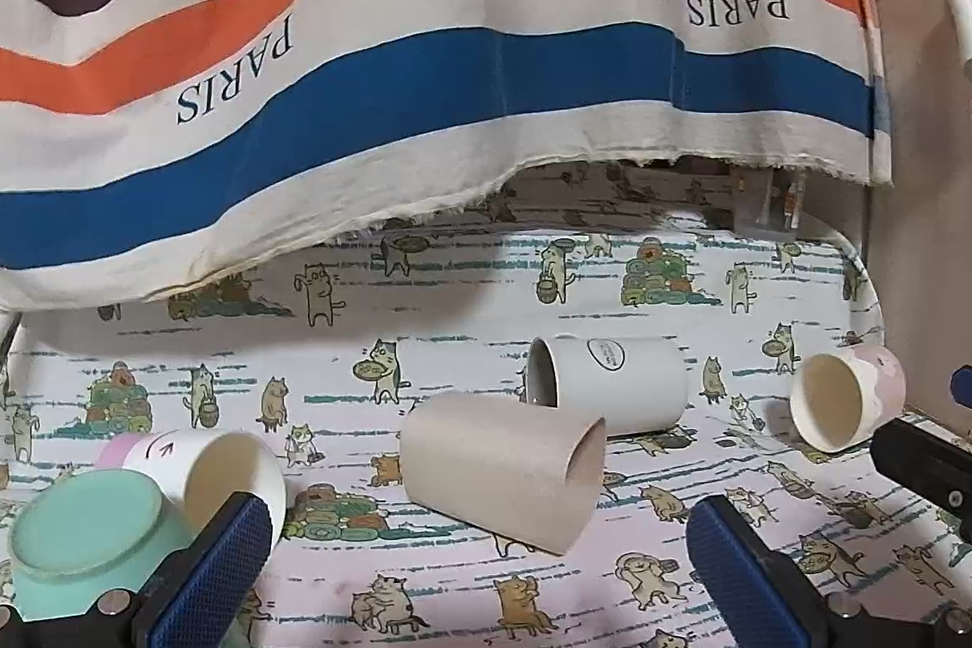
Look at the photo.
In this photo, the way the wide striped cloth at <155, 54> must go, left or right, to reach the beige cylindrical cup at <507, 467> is right.
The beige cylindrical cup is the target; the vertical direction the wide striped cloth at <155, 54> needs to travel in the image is down.
